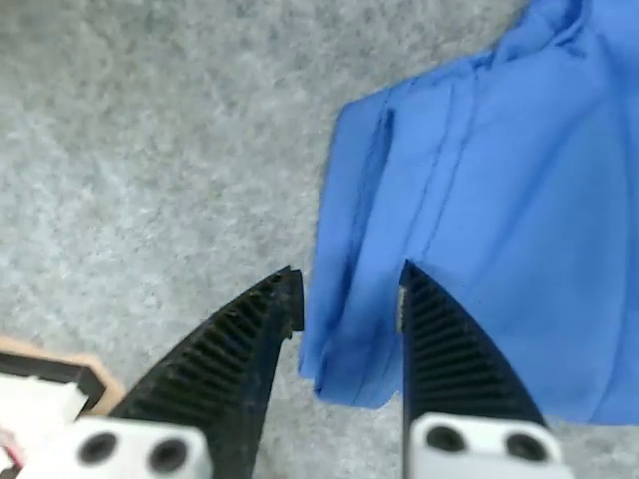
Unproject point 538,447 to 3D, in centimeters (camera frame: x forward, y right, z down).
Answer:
(7.3, 3.6, 3.4)

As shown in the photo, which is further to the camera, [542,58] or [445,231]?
[445,231]

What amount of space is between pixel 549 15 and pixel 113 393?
7.73 inches

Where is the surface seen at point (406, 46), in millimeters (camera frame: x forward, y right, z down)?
(115, 24, -47)

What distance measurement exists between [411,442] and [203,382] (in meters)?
0.042

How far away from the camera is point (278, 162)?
0.434 feet

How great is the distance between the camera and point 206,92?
124mm

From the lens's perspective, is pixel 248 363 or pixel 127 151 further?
pixel 127 151

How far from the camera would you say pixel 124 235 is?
147 millimetres

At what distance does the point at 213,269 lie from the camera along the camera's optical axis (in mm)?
152

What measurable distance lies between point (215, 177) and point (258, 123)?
0.071 feet

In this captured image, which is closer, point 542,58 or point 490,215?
point 542,58

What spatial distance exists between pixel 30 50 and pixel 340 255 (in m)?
0.103

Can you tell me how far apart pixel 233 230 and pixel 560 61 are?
101mm

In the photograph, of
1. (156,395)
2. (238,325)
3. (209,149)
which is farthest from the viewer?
(209,149)

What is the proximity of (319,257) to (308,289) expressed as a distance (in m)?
0.016

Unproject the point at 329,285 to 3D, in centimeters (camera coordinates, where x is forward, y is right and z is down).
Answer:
(14.6, 0.5, 1.7)

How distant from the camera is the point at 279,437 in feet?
0.627

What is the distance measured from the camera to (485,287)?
0.472ft

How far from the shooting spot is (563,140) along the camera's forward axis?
0.404 ft

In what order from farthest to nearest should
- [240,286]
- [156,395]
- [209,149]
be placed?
[240,286] → [209,149] → [156,395]

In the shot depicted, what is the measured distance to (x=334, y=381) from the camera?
0.156 metres

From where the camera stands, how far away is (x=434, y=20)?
11.2 centimetres
